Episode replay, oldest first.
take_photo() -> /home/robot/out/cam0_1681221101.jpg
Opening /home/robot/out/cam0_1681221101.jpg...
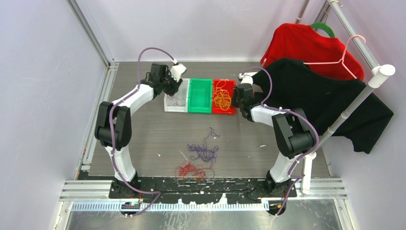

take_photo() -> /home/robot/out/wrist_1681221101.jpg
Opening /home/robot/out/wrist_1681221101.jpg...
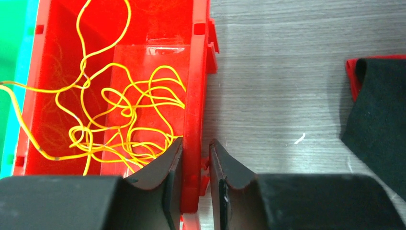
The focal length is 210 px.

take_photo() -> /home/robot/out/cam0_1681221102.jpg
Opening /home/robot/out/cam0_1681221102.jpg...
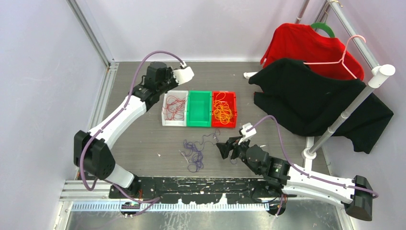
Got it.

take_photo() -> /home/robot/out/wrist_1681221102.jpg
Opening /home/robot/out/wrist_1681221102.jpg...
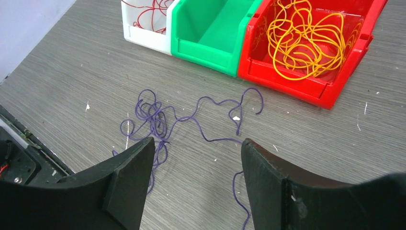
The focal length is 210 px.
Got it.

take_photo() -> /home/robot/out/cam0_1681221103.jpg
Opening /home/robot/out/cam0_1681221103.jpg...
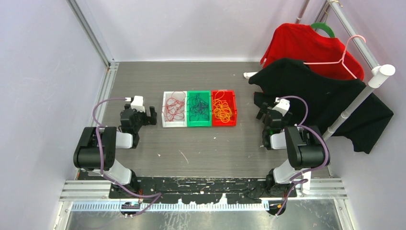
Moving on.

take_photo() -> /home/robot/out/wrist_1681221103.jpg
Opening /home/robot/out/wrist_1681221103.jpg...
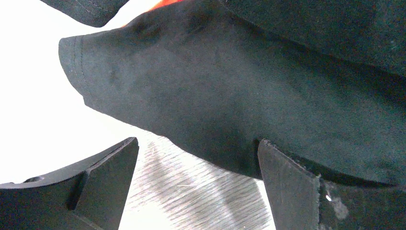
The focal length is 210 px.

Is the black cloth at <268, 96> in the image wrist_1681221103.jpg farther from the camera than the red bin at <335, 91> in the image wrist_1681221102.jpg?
nope
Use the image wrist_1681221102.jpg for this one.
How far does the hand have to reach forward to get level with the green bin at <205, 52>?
approximately 0.180 m
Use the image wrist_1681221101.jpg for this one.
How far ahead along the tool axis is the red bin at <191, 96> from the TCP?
approximately 0.009 m
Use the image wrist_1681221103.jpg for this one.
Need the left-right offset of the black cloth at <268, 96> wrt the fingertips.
right: 0.053 m
